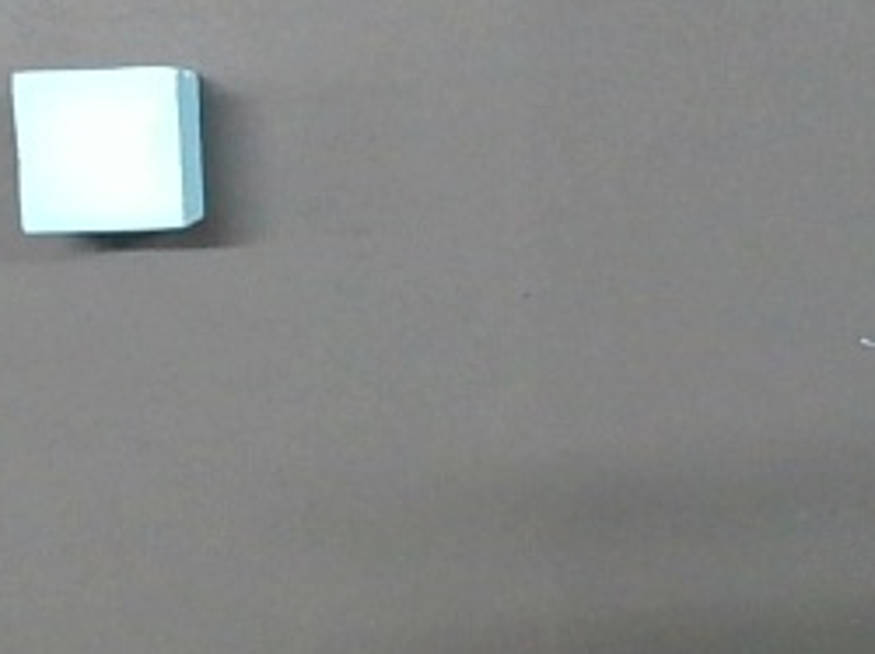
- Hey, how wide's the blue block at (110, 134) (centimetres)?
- 6.7cm
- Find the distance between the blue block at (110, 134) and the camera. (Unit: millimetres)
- 506mm
